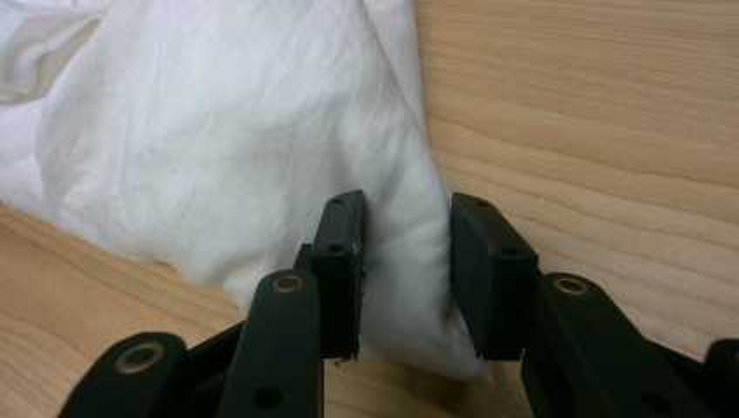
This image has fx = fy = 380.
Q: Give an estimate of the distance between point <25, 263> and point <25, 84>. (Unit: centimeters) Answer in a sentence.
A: The straight-line distance between point <25, 263> and point <25, 84> is 9.2 centimeters.
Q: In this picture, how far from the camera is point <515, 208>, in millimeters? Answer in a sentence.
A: From where the picture was taken, point <515, 208> is about 129 millimeters away.
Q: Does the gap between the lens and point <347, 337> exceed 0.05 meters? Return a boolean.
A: True
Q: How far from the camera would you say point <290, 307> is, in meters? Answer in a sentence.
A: Point <290, 307> lies at roughly 0.063 meters from the camera.
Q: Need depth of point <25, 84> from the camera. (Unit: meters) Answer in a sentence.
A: From where the picture was taken, point <25, 84> is about 0.187 meters away.
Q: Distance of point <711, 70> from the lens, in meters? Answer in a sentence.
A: Seen from the camera, point <711, 70> lies at a depth of 0.142 meters.
